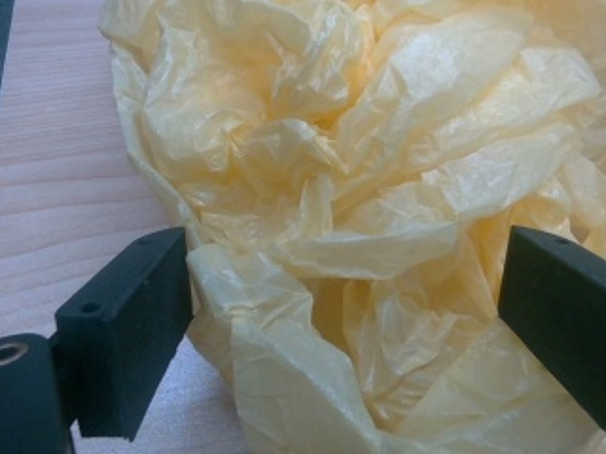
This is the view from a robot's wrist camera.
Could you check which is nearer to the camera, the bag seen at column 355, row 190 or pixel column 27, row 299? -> The bag seen at column 355, row 190
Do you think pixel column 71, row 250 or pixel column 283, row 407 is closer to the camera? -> Pixel column 283, row 407
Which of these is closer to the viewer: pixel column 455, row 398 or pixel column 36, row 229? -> Pixel column 455, row 398
